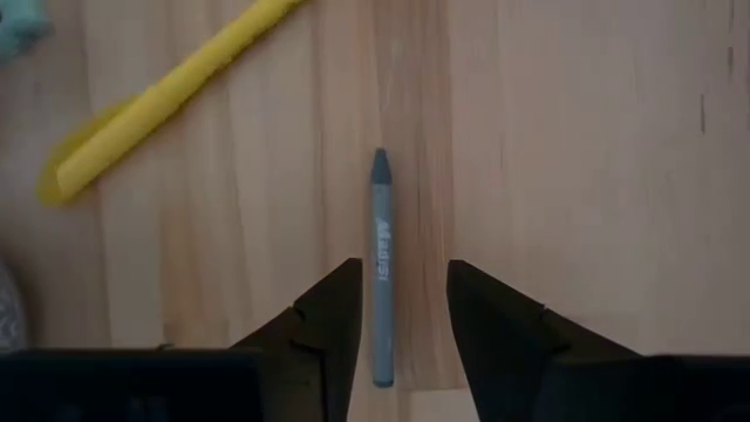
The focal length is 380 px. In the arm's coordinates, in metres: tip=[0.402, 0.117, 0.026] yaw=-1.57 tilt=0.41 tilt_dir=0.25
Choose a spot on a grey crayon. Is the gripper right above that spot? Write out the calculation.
Grey crayon: pixel (380, 264)
Where the gripper would land: (414, 269)
Offset right in the picture ≈ -0.013 m
Offset up in the picture ≈ 0.002 m
Picture right, in the arm's axes = (cos(yaw), sin(yaw)) = (cos(-1.57), sin(-1.57)) = (0.001, -1.000)
Picture up, in the arm's axes = (-sin(yaw), cos(yaw)) = (1.000, 0.001)
Move = offset right × picture right + offset up × picture up = -0.013 × (0.001, -1.000) + 0.002 × (1.000, 0.001) = (0.002, 0.013) m
Target = tip + move = (0.402, 0.117) + (0.002, 0.013) = (0.404, 0.130) m
Distance to move = √(0.002² + 0.013²) = 0.013 m
Lined up (within 0.02 m)? 0.013 < 0.02, so yes
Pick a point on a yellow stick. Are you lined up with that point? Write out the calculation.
Yellow stick: pixel (152, 100)
Where the gripper would land: (414, 269)
Offset right in the picture ≈ -0.096 m
Offset up in the picture ≈ 0.063 m
Picture right, in the arm's axes = (cos(yaw), sin(yaw)) = (cos(-1.57), sin(-1.57)) = (0.001, -1.000)
Picture up, in the arm's axes = (-sin(yaw), cos(yaw)) = (1.000, 0.001)
Move = offset right × picture right + offset up × picture up = -0.096 × (0.001, -1.000) + 0.063 × (1.000, 0.001) = (0.063, 0.096) m
Target = tip + move = (0.402, 0.117) + (0.063, 0.096) = (0.465, 0.213) m
Distance to move = √(0.063² + 0.096²) = 0.115 m
Lined up (within 0.02 m)? 0.115 ≥ 0.02, so no
